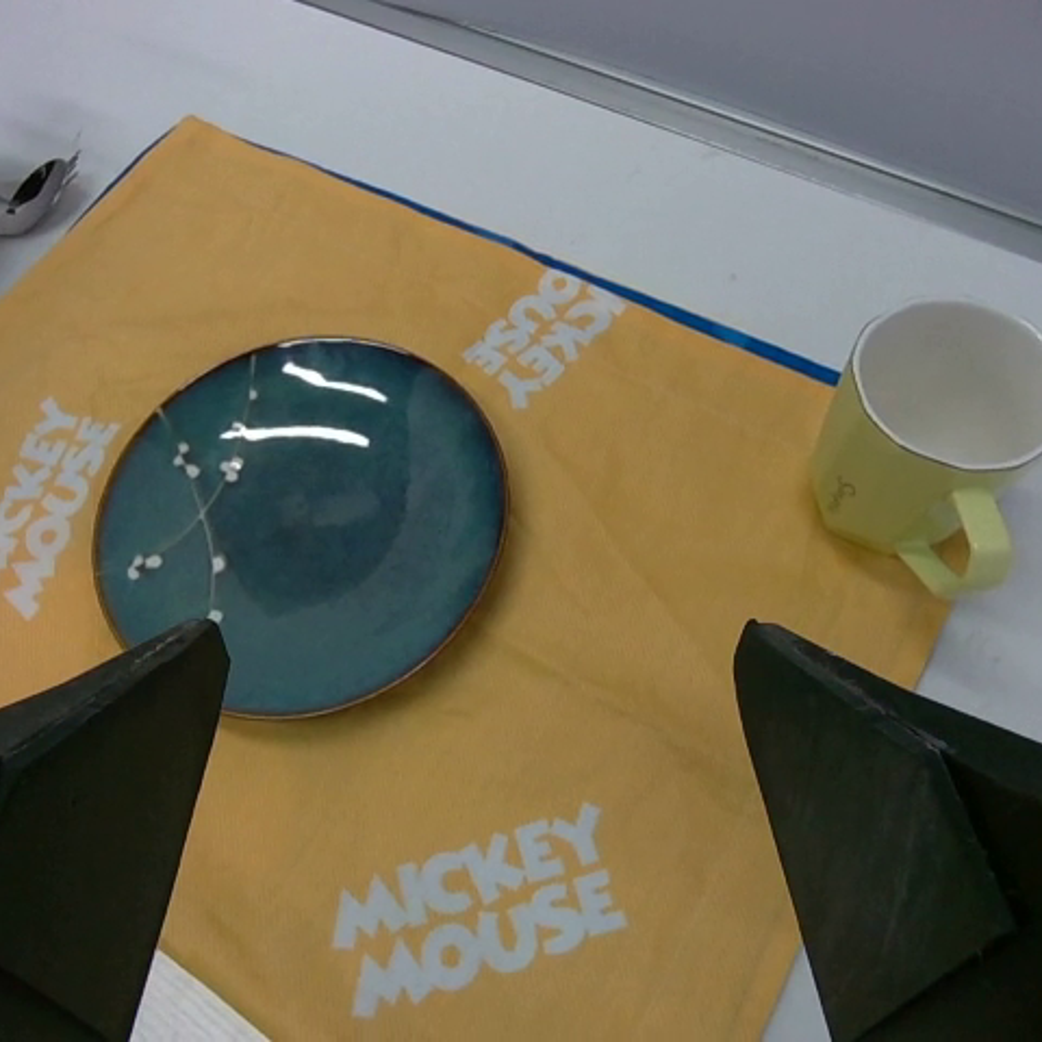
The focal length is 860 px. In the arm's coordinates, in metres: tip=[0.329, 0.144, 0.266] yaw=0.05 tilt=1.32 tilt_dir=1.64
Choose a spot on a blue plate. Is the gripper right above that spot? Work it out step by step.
Blue plate: at (305, 500)
Spot straight below the gripper: (533, 822)
Offset right in the picture: about -0.116 m
Offset up in the picture: about 0.163 m
Picture right, in the arm's axes = (cos(yaw), sin(yaw)) = (cos(0.05), sin(0.05)) = (0.999, 0.050)
Picture up, in the arm's axes = (-sin(yaw), cos(yaw)) = (-0.050, 0.999)
Move = offset right * picture right + offset up * picture up = -0.116 * (0.999, 0.050) + 0.163 * (-0.050, 0.999) = (-0.124, 0.157) m
Goal = tip + move = (0.329, 0.144) + (-0.124, 0.157) = (0.205, 0.301) m
Distance to move = sqrt((-0.124)^2 + 0.157^2) = 0.200 m
Lined up (within 0.02 m)? 0.200 >= 0.02, so no
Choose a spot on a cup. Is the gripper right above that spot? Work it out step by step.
Cup: at (951, 396)
Spot straight below the gripper: (533, 822)
Offset right in the picture: about 0.187 m
Offset up in the picture: about 0.161 m
Picture right, in the arm's axes = (cos(yaw), sin(yaw)) = (cos(0.05), sin(0.05)) = (0.999, 0.050)
Picture up, in the arm's axes = (-sin(yaw), cos(yaw)) = (-0.050, 0.999)
Move = offset right * picture right + offset up * picture up = 0.187 * (0.999, 0.050) + 0.161 * (-0.050, 0.999) = (0.179, 0.170) m
Goal = tip + move = (0.329, 0.144) + (0.179, 0.170) = (0.508, 0.314) m
Distance to move = sqrt(0.179^2 + 0.170^2) = 0.247 m
Lined up (within 0.02 m)? 0.247 >= 0.02, so no
